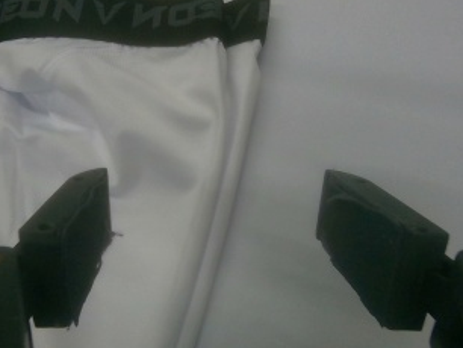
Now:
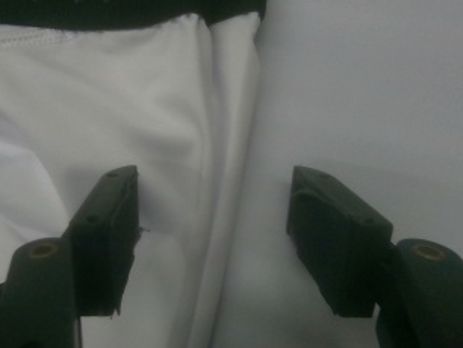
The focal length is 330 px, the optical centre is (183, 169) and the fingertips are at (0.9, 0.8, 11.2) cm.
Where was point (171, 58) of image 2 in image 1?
[198, 66]
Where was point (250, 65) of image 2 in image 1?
[253, 76]
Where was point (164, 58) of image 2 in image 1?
[193, 66]
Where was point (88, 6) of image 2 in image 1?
[141, 30]
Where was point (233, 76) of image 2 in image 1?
[241, 83]
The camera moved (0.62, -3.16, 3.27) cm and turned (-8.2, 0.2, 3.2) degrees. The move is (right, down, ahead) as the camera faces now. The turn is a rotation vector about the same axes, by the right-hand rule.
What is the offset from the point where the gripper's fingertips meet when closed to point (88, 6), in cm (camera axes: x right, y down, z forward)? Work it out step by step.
Match in image 1: (141, 30)
Lens distortion: small
Corrected for the turn = (141, 30) rotated by (8.2, -0.2, -3.2) degrees = (127, -27)
Parallax in x = 127 - 88 = 39 px
Pixels from centre = 127 - 183 = -56 px
Depth = (focal length * move right - pixels from centre * move ahead) / parallax = (330 * 0.62 - (-56) * 3.27) / 39 = (204.6 - (-183.12)) / 39 = 387.72 / 39 = 9.9 cm
Right of the camera = (x - centre x) * depth / focal length = (88 - 183) * 9.9 / 330 = -2.9 cm
Down from the camera = (y - centre y) * depth / focal length = (6 - 169) * 9.9 / 330 = -4.9 cm
From the fingertips = (right, down, depth) - fingertips = (-2.9, -4.9, 9.9) - (0.9, 0.8, 11.2) = (-3.8, -5.7, -1.3) cm
Would the fingertips close on that exact spot? no
